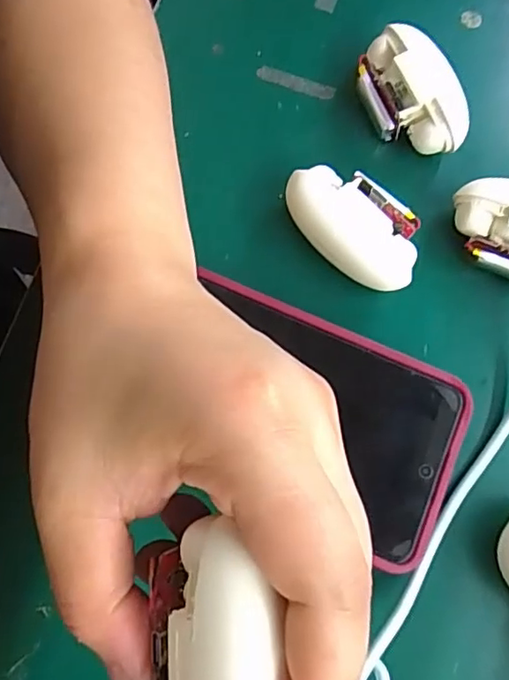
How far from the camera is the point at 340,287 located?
0.856 ft

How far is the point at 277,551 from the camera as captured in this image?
11.8cm

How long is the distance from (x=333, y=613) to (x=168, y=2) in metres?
0.28

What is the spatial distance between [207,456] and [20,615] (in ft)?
0.52

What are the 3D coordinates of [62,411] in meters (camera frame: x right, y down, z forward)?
(-0.047, 0.017, 0.141)

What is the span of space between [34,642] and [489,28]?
349mm

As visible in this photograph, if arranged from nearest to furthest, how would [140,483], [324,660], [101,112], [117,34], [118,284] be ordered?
[324,660] → [140,483] → [118,284] → [101,112] → [117,34]

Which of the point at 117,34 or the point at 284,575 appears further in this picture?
the point at 117,34

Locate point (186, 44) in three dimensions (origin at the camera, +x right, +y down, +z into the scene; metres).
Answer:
(-0.034, -0.147, 0.279)

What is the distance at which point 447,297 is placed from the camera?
0.26m

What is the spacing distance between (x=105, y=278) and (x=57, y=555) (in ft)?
0.23

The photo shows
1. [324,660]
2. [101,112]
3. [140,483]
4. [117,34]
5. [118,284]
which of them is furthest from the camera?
[117,34]

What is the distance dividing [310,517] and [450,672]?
0.16m

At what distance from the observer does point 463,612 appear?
0.24 metres

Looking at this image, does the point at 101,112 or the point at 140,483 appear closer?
the point at 140,483

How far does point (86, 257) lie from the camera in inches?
6.52

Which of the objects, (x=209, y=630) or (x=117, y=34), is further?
(x=117, y=34)

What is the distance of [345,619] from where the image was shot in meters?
0.12

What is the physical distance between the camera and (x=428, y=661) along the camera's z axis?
23.0 cm

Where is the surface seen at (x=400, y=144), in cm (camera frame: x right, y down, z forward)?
(7.0, -9.3, 27.3)

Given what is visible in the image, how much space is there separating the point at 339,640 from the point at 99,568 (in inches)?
2.33

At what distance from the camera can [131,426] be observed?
0.13 m

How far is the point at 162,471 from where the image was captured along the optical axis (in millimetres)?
134
